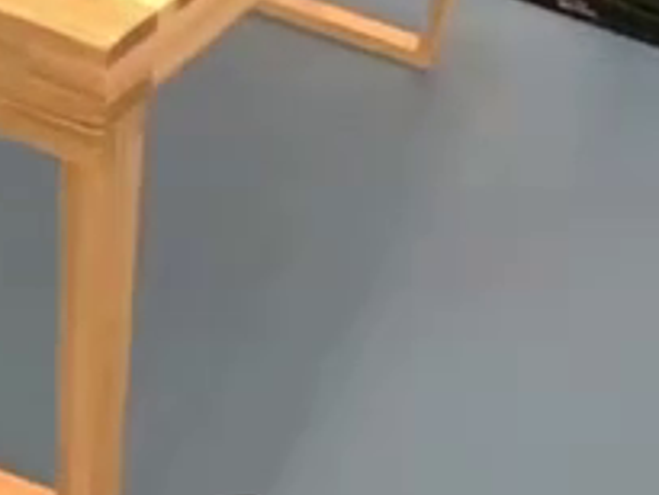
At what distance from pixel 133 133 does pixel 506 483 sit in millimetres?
197

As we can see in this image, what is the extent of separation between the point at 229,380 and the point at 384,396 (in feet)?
0.18

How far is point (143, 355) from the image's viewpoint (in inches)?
14.70

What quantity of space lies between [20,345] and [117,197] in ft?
0.51

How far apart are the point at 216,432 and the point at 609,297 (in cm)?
19.7

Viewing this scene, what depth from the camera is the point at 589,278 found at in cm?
46.4

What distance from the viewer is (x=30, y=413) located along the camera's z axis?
34.1 centimetres

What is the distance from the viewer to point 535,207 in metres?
0.50

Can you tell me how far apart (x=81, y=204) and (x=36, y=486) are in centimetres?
12.2

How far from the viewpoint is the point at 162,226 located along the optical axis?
43.3cm

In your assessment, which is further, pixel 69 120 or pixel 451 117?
pixel 451 117

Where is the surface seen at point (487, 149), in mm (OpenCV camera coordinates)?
(82, -49, 538)

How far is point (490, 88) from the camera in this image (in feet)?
1.94

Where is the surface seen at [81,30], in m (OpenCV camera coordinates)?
(-0.045, -0.039, 0.203)

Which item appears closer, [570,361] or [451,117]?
[570,361]

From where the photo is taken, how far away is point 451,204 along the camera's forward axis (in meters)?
0.49

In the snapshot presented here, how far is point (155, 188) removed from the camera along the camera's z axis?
0.45 metres

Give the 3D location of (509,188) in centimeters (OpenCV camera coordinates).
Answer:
(8.9, -2.9, 51.1)

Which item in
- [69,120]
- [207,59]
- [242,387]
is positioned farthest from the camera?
[207,59]

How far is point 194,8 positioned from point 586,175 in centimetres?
34.6

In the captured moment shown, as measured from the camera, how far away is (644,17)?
67.8 cm

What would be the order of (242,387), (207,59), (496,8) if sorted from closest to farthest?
(242,387) < (207,59) < (496,8)
